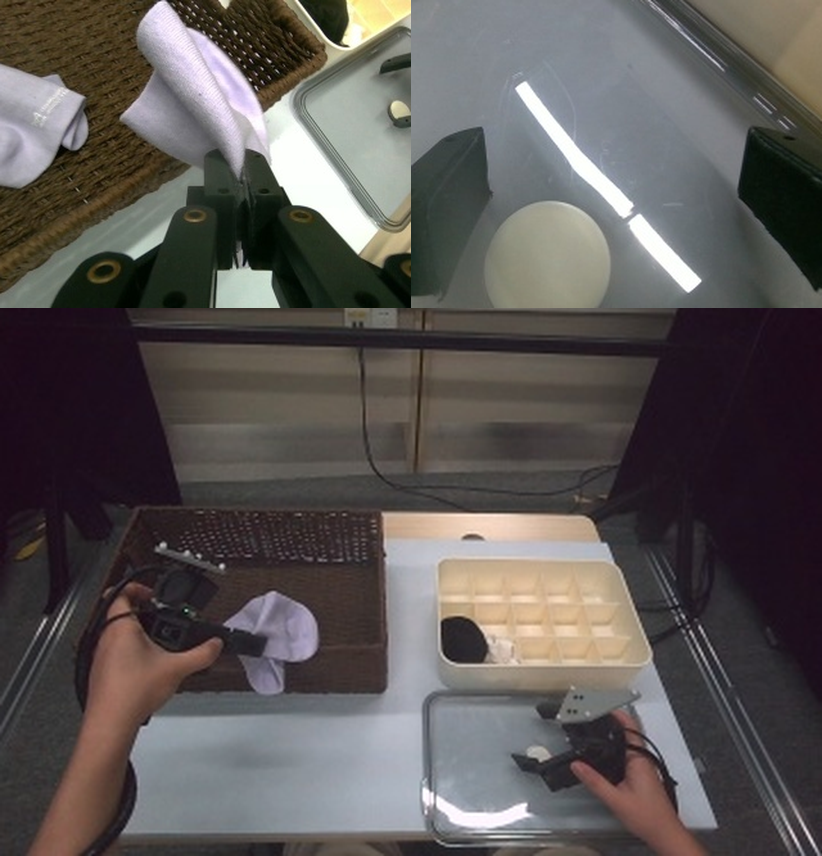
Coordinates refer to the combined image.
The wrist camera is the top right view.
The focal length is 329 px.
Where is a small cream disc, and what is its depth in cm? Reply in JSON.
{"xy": [547, 257], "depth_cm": 9.4}
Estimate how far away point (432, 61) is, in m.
0.13
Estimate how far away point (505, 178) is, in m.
0.11
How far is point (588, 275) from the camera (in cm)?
9.1
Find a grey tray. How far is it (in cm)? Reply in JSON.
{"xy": [416, 59], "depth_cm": 13.5}
